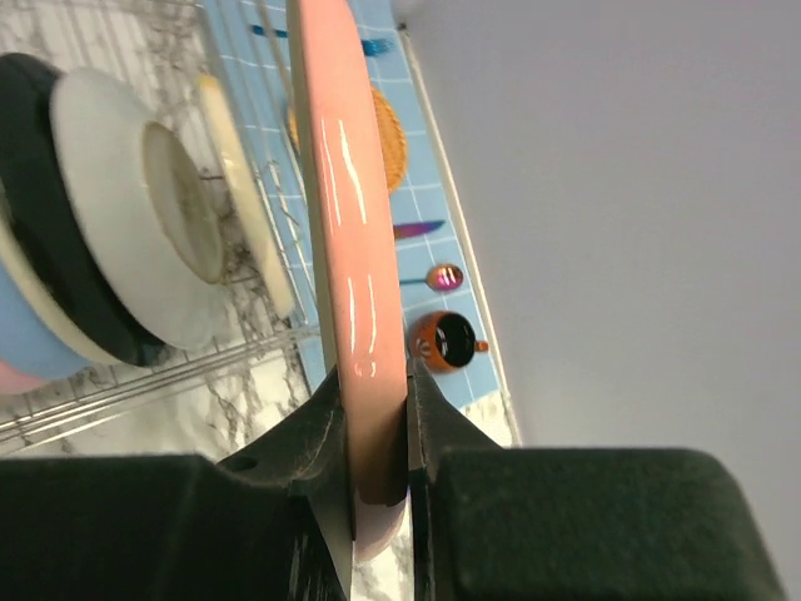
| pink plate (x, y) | (344, 226) |
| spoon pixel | (441, 277) |
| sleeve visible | no |
